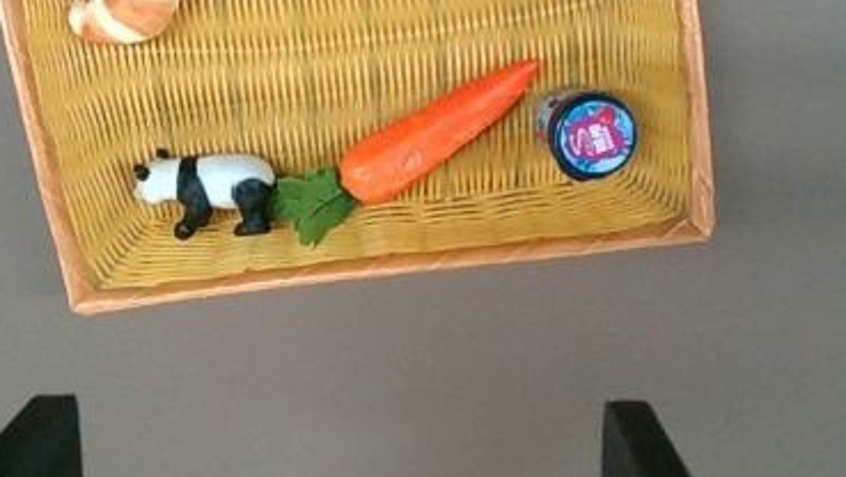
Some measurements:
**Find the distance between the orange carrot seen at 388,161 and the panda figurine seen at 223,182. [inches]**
About 4.2 in

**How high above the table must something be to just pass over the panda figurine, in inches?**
About 1.3 in

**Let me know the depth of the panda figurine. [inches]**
About 22.0 in

